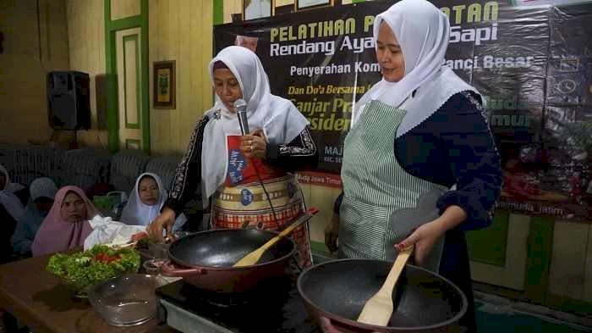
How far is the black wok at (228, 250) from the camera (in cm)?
89.3
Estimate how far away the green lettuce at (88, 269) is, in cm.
102.1
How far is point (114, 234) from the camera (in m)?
1.46
